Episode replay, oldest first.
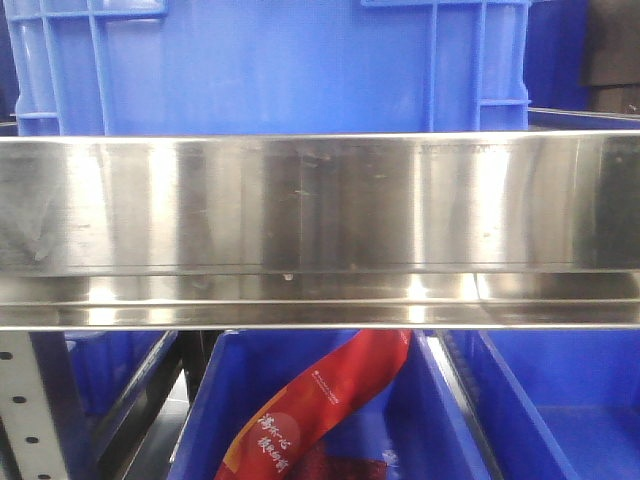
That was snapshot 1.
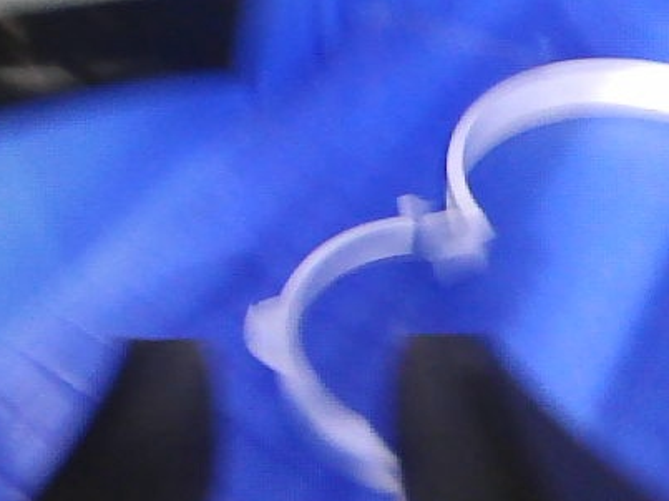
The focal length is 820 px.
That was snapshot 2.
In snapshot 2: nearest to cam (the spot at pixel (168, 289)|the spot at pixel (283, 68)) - The spot at pixel (168, 289).
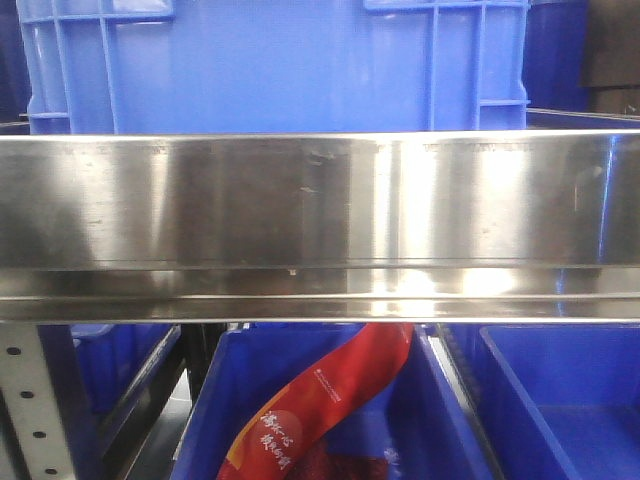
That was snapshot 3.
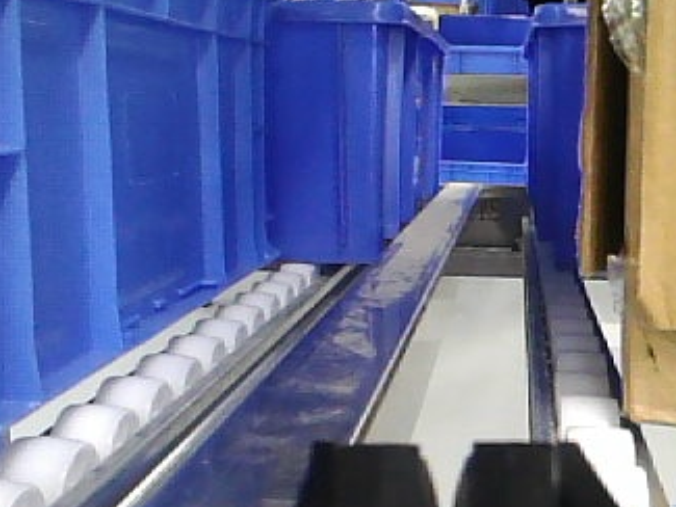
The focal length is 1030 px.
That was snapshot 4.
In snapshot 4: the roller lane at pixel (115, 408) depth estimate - 37.0 cm.
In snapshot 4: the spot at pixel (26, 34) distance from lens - 32.6 cm.
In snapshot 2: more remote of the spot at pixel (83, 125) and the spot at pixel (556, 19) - The spot at pixel (556, 19).
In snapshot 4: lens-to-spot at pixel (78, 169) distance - 37.1 cm.
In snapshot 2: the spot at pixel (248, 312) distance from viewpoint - 35.6 cm.
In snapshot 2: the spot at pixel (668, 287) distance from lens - 36.5 cm.
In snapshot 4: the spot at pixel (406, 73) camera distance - 76.4 cm.
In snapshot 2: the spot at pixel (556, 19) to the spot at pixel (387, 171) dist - 14.0 cm.
